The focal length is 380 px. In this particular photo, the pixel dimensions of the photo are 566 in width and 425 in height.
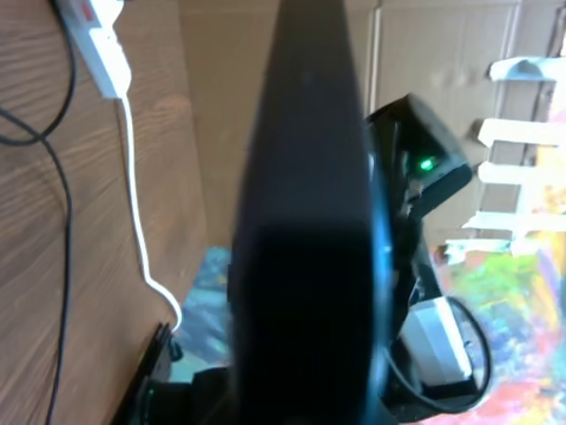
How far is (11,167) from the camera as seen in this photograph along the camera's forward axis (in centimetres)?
34.8

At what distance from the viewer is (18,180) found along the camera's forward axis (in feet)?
1.167

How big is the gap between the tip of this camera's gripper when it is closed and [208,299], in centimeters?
108.2

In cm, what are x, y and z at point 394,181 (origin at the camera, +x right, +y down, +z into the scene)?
(7.0, -2.0, 24.0)

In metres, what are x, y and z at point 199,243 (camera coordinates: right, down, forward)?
(-0.208, 0.078, 0.961)

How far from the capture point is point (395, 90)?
34.27 inches

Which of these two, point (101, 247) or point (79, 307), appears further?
point (101, 247)

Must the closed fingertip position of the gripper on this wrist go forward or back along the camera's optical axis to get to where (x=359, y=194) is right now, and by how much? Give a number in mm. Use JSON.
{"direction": "back", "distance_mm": 42}

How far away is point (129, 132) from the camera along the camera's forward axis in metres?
0.576

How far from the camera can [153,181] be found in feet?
2.217

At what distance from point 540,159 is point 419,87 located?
0.355 metres

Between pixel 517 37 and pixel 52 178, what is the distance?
91.0 centimetres

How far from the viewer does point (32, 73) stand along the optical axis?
0.379 metres

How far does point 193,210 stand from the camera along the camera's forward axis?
3.014 feet

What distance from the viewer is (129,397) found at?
551mm

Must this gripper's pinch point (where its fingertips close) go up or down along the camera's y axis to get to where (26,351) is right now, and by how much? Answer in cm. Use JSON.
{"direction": "down", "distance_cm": 9.8}

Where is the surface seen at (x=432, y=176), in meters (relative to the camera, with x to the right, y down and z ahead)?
(0.095, -0.023, 0.243)

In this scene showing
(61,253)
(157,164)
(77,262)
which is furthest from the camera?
(157,164)

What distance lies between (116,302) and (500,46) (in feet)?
2.945

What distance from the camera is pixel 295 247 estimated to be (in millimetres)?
51

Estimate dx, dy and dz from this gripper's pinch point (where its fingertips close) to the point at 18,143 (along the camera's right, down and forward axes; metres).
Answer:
(-0.245, -0.098, 0.259)

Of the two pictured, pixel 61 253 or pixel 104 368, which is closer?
pixel 61 253

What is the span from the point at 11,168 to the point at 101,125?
0.178 metres

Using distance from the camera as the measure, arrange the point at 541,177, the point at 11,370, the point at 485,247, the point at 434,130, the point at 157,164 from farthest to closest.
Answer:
the point at 485,247
the point at 541,177
the point at 157,164
the point at 11,370
the point at 434,130

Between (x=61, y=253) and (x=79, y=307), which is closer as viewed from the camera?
(x=61, y=253)

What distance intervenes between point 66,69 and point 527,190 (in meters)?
1.014

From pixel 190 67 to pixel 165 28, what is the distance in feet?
0.442
